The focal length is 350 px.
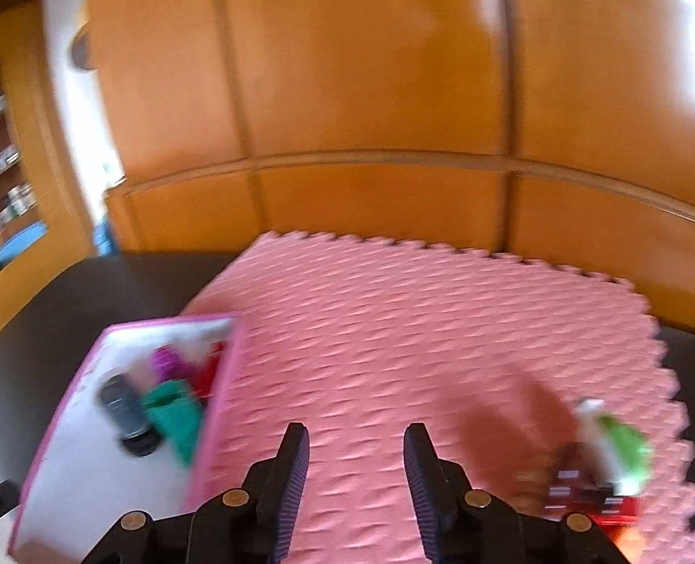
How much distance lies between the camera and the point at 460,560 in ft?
0.182

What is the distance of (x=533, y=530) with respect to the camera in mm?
59

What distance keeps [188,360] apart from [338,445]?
0.189 m

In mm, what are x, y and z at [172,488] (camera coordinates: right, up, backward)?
(-141, -155, -210)

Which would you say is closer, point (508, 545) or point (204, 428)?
point (508, 545)

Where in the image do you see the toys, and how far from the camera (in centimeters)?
[600,471], 15.7 centimeters

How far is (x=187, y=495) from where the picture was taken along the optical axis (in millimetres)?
182

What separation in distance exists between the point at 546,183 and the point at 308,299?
333 millimetres

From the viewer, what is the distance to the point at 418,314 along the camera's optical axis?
362 mm

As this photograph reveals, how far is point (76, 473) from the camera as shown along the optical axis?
214 millimetres

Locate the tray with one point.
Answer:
(82, 454)

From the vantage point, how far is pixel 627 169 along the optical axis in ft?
1.025

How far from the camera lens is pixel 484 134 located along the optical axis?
379 mm

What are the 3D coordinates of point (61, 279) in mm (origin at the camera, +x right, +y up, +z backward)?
(-820, 50, -749)

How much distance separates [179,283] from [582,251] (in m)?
0.631

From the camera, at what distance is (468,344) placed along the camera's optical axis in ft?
1.042

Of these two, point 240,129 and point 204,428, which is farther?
point 240,129

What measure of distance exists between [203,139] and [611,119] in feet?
1.978

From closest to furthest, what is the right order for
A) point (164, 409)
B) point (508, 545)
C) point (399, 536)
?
point (508, 545) → point (399, 536) → point (164, 409)
